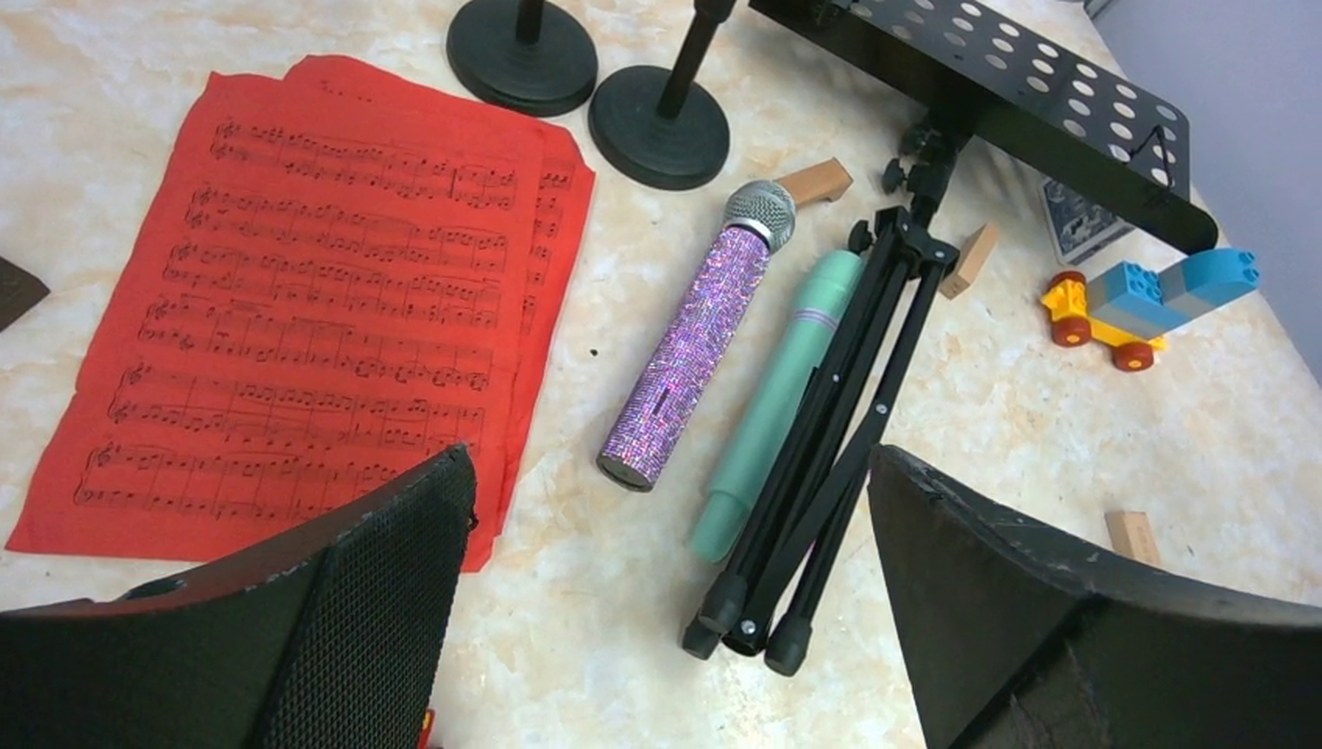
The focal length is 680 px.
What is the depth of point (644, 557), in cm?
38.1
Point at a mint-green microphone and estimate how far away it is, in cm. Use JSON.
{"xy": [745, 464], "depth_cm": 39.0}
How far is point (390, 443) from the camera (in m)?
0.36
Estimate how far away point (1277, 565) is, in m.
0.54
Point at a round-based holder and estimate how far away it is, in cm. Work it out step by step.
Pixel: (521, 50)
Opposite edges: (448, 58), (596, 58)
Size in the image = 596 - 448 = 148 px
Real size ≈ 10.7 cm
Distance = focal length · real size / size in the image = 680 · 10.7 / 148 = 49.2 cm
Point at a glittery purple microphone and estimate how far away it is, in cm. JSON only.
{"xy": [630, 459], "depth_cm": 36.6}
